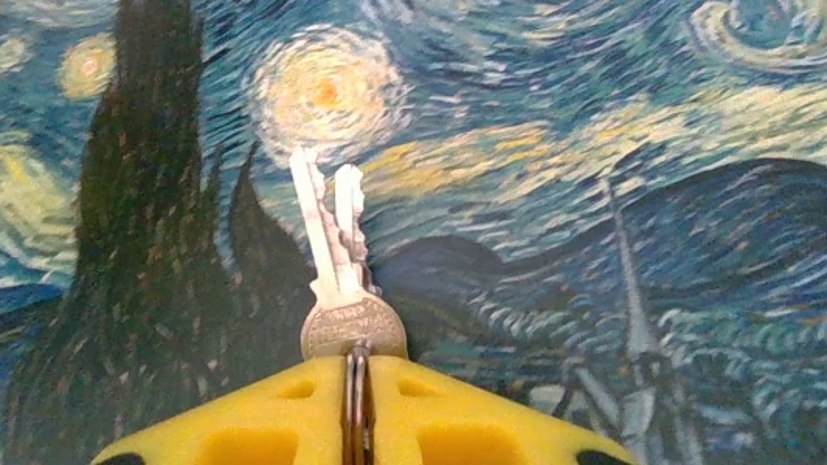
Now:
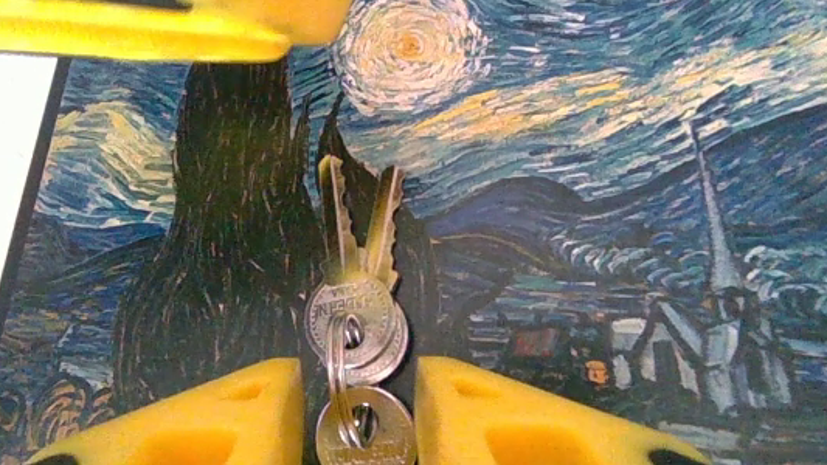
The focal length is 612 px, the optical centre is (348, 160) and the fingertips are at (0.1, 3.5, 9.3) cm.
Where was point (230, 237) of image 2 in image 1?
[136, 299]
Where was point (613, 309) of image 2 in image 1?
[531, 376]
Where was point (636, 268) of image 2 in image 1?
[554, 333]
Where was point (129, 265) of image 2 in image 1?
[22, 331]
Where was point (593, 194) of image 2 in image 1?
[512, 254]
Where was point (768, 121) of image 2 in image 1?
[681, 180]
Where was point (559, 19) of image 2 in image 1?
[479, 68]
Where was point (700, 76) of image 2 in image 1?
[617, 132]
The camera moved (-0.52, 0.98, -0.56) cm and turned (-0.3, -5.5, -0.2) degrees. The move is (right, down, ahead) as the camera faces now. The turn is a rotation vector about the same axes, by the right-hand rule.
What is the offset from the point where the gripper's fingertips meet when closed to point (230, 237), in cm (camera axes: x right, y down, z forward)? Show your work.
Match in image 1: (136, 299)
Lens distortion: small
With the camera's turn undone = (136, 299) rotated by (0.3, 5.5, 0.2) degrees = (200, 291)
Shift in y = 291 - 237 = 54 px
Pixels from centre = 291 - 160 = 131 px
Depth = (focal length * move down - pixels from centre * move ahead) / shift = (612 * 0.98 - 131 * (-0.56)) / 54 = (599.76 - (-73.36)) / 54 = 673.12 / 54 = 12.5 cm
Right of the camera = (x - centre x) * depth / focal length = (230 - 348) * 12.5 / 612 = -2.4 cm
Down from the camera = (y - centre y) * depth / focal length = (237 - 160) * 12.5 / 612 = 1.6 cm
Offset = (right, down, depth) - fingertips = (-2.4, 1.6, 12.5) - (0.1, 3.5, 9.3) = (-2.5, -1.9, 3.2) cm
If I closed now, would that point be between the fingertips? no
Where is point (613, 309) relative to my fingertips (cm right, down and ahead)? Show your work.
Match in image 1: (531, 376)
Lens distortion: small
With the camera's turn undone = (531, 376) rotated by (0.3, 5.5, 0.2) degrees = (596, 380)
Shift in y = 380 - 309 = 71 px
Pixels from centre = 380 - 160 = 220 px
Depth = (focal length * move down - pixels from centre * move ahead) / shift = (612 * 0.98 - 220 * (-0.56)) / 71 = (599.76 - (-123.2)) / 71 = 722.96 / 71 = 10.2 cm
Right of the camera = (x - centre x) * depth / focal length = (613 - 348) * 10.2 / 612 = 4.4 cm
Down from the camera = (y - centre y) * depth / focal length = (309 - 160) * 10.2 / 612 = 2.5 cm
Offset = (right, down, depth) - fingertips = (4.4, 2.5, 10.2) - (0.1, 3.5, 9.3) = (4.3, -1.0, 0.9) cm
If I closed now, would that point be between the fingertips? maybe
